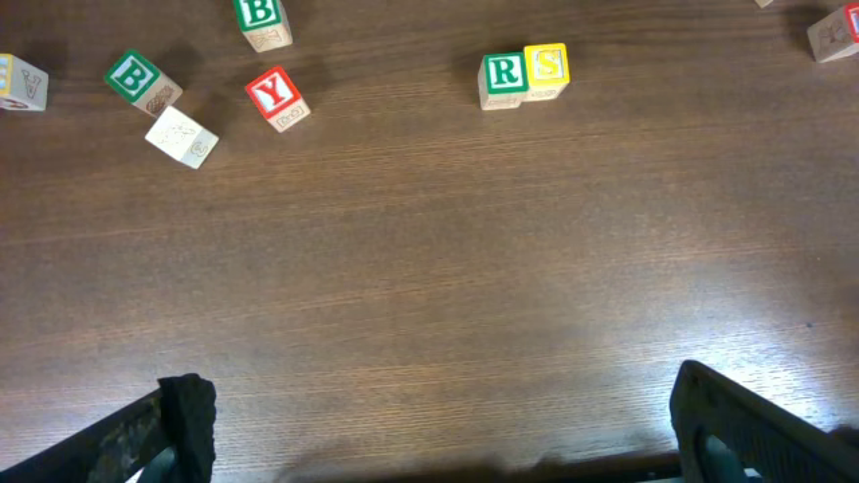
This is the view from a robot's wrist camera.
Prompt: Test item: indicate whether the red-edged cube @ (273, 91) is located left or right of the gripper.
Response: left

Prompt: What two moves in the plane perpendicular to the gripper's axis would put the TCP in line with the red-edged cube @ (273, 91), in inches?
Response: left by 4.4 in; up by 1.3 in

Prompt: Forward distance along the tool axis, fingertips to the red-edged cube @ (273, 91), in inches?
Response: 9.9 in

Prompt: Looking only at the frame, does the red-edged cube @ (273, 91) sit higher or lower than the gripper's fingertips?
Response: higher

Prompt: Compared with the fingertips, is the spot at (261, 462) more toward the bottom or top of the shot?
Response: bottom

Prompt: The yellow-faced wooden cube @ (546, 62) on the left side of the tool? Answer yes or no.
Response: no

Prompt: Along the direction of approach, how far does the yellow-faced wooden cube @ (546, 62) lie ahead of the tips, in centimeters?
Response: 26.8 cm

